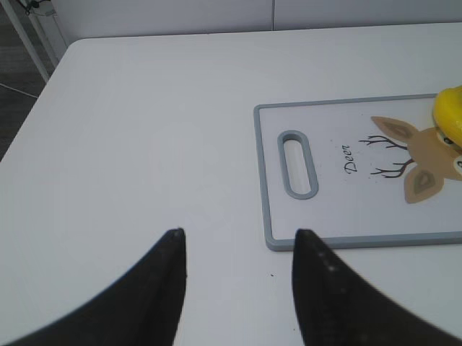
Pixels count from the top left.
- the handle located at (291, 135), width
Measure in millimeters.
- I'd estimate 40 millimeters.
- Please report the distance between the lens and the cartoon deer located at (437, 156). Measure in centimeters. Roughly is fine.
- Depth: 44 centimeters.
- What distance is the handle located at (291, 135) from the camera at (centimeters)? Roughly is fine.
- Estimated at 48 centimeters.
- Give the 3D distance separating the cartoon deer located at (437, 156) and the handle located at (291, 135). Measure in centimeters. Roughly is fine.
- I get 18 centimeters.
